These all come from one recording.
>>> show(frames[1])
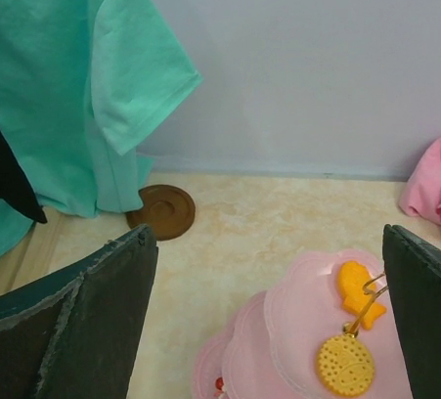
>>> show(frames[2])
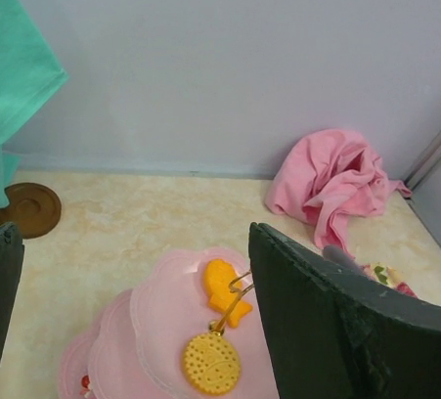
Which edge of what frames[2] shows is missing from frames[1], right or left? right
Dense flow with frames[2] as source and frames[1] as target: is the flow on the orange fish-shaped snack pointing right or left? right
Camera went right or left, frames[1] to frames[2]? right
